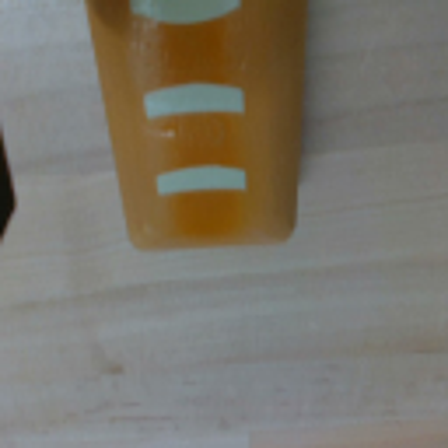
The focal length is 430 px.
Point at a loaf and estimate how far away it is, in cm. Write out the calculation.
Location: (211, 124)
Endpoints: (110, 124), (299, 124)
Span in the image = 299 - 110 = 189 px
True span ≈ 4.3 cm
Distance = focal length · true span / span in the image = 430 · 4.3 / 189 = 9.8 cm
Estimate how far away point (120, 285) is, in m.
0.153
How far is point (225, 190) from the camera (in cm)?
10.0
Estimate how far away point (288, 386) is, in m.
0.182
